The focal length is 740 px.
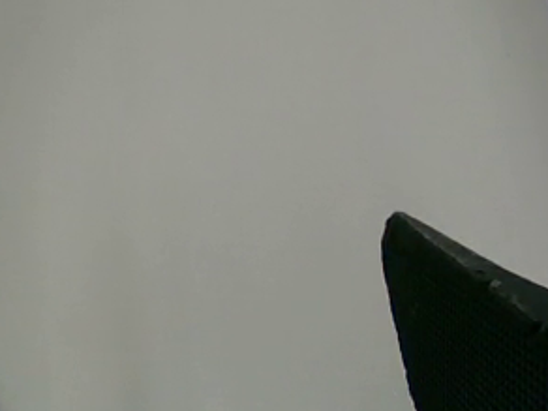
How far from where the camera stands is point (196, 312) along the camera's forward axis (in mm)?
413

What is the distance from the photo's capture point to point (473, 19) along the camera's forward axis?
530 mm

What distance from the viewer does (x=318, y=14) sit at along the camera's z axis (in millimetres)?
514

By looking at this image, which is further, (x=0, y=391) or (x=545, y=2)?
(x=545, y=2)

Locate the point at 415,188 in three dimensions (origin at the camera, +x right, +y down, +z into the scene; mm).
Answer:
(85, -11, 466)

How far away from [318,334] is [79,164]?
0.564 ft

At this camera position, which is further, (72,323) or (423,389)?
(72,323)

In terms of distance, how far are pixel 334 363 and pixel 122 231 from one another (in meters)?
0.138

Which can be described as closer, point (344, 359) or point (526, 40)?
point (344, 359)

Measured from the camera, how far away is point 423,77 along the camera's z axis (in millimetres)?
502

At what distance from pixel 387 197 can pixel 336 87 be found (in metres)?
0.083

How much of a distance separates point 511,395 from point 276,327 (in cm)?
31.8

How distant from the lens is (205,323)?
0.412 m

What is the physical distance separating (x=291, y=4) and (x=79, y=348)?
276 mm

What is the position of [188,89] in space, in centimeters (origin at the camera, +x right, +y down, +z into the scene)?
(-5.6, -7.6, 47.4)

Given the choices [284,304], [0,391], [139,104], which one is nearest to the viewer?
[0,391]

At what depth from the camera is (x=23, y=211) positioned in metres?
0.424

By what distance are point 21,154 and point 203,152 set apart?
11.3 centimetres

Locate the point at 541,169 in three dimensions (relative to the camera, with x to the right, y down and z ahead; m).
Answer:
(0.164, -0.024, 0.483)

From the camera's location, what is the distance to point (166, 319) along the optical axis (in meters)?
0.409

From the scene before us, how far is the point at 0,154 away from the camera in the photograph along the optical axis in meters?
0.436

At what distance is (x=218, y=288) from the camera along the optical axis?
16.57 inches

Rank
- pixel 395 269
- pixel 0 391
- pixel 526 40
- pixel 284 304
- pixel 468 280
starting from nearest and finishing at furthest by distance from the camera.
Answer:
pixel 468 280 < pixel 395 269 < pixel 0 391 < pixel 284 304 < pixel 526 40
